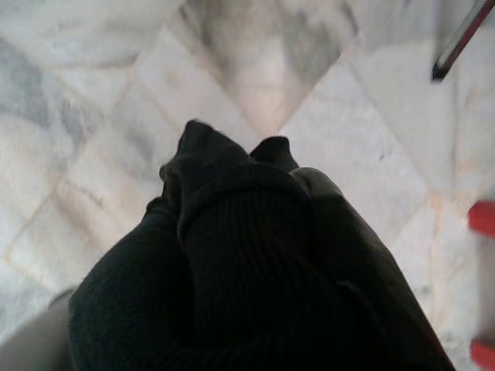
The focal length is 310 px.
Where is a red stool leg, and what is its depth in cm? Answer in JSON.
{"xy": [482, 212], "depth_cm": 60.8}
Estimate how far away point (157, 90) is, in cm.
58.1
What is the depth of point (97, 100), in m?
0.582
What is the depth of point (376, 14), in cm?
58.2
